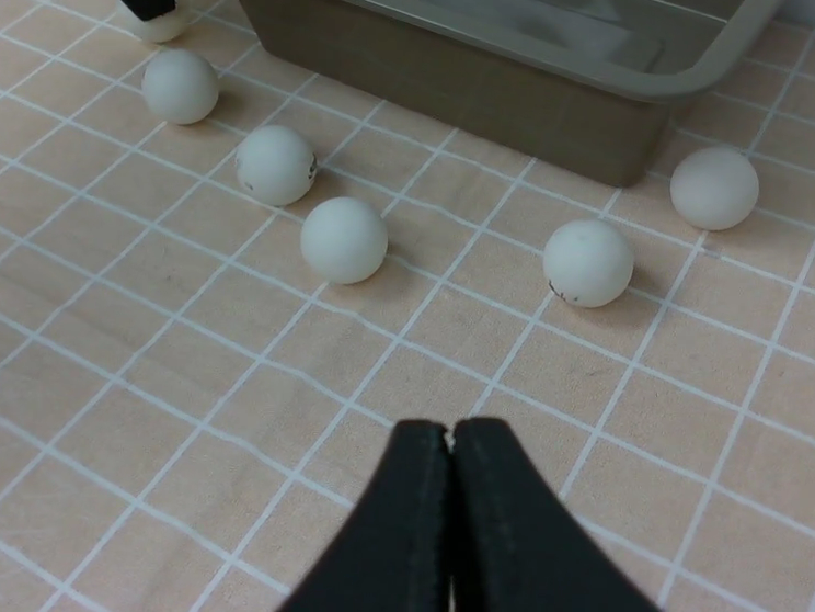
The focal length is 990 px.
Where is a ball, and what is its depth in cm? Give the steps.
Position in the image: (715, 188)
Opposite edges: (670, 189), (758, 189)
Apparent size = 758 - 670 = 88 px
Actual size ≈ 3.9 cm
Distance = focal length * actual size / apparent size = 990 * 3.9 / 88 = 43.9 cm
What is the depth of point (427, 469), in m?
0.099
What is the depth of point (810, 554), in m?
0.367
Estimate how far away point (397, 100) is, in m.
0.551
